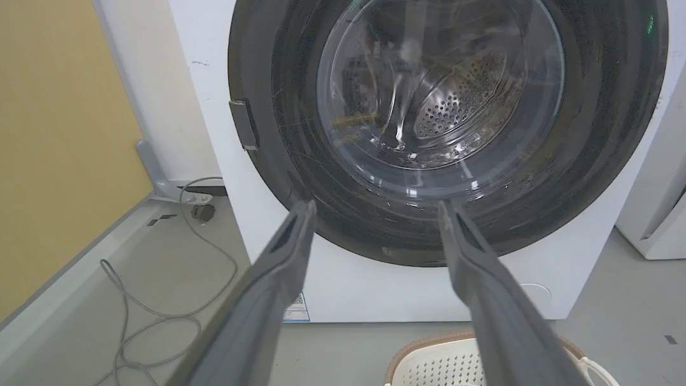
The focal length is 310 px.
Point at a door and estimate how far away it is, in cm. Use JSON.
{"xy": [616, 129], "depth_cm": 36.0}
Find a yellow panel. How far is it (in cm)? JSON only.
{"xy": [42, 129], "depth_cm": 67.9}
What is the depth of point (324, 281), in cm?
56.9
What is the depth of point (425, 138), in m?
0.463
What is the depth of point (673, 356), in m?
0.575
